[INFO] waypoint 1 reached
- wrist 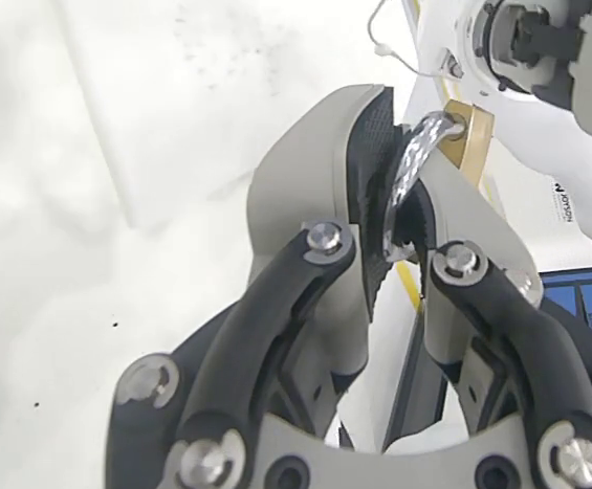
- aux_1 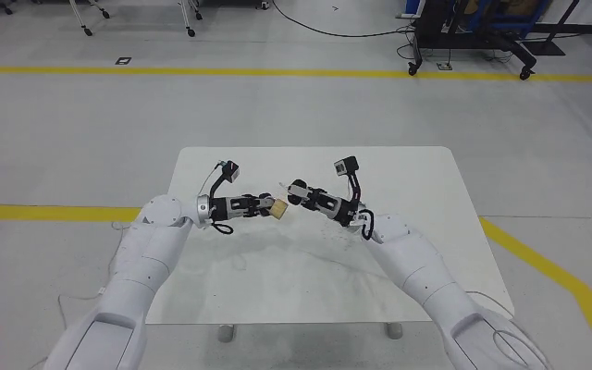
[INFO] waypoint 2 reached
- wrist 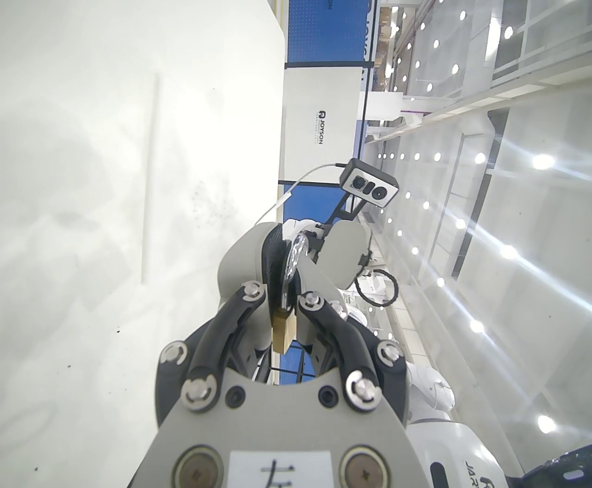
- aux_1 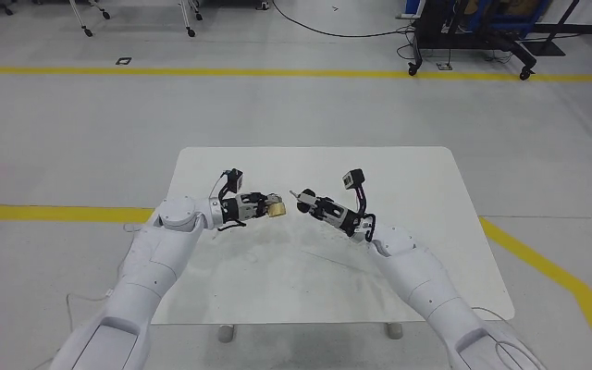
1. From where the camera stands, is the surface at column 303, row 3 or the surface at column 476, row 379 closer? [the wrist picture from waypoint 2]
The surface at column 303, row 3.
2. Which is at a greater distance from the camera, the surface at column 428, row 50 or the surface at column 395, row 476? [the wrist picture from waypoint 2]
The surface at column 428, row 50.
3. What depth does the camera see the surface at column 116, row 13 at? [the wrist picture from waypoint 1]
25.5 cm.
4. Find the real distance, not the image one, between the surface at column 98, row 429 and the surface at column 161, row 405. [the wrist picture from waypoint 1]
19.7 cm.
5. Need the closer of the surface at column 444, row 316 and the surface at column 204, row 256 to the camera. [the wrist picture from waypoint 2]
The surface at column 204, row 256.
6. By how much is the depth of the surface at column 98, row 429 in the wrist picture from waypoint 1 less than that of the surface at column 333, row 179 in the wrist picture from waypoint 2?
269.1 cm.
